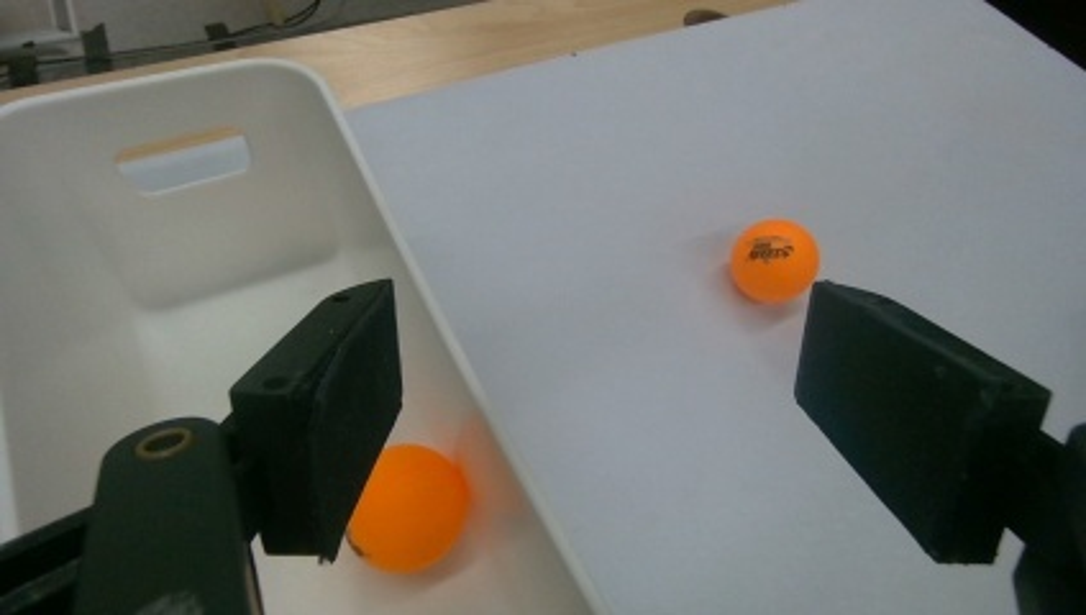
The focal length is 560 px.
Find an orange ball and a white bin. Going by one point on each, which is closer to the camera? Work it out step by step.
Orange ball: pixel (774, 260), depth ≈ 25.3 cm
White bin: pixel (154, 270), depth ≈ 21.9 cm
Comparison: 21.9 < 25.3
Answer: white bin
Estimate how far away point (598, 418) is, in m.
0.238
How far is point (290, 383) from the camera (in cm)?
6.7
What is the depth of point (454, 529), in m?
0.186
